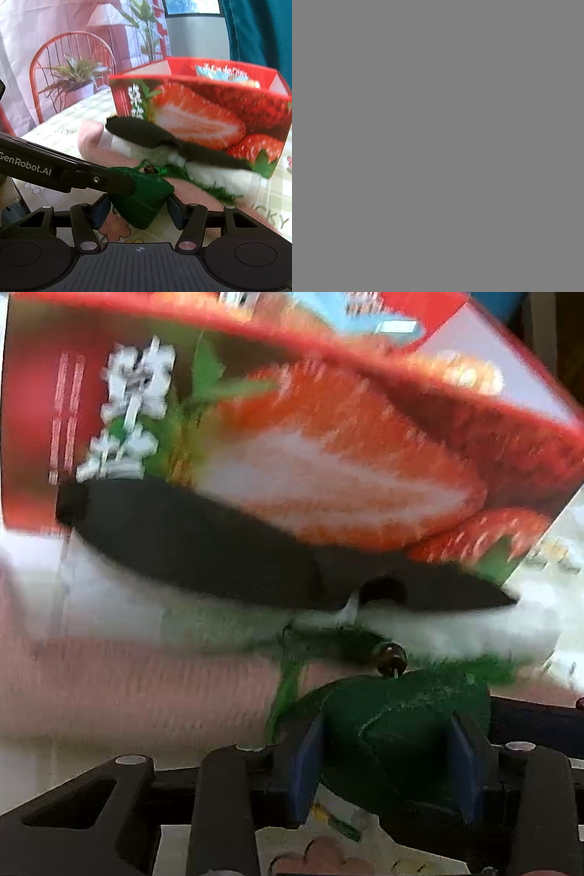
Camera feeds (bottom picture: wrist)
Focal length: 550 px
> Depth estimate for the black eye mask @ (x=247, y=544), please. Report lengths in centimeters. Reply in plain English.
The distance between the lens and the black eye mask @ (x=247, y=544) is 20.4 centimeters.
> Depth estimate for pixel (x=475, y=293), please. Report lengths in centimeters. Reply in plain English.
The distance between the lens and pixel (x=475, y=293) is 51.1 centimeters.
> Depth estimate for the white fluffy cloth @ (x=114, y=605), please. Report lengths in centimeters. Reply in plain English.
The distance between the lens and the white fluffy cloth @ (x=114, y=605) is 20.8 centimeters.
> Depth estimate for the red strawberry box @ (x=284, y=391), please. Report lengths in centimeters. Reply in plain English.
The distance between the lens and the red strawberry box @ (x=284, y=391) is 21.5 centimeters.
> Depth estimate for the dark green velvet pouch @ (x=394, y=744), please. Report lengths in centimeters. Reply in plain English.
The distance between the lens and the dark green velvet pouch @ (x=394, y=744) is 13.4 centimeters.
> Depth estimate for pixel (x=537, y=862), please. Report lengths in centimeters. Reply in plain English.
The distance between the lens and pixel (x=537, y=862) is 5.8 centimeters.
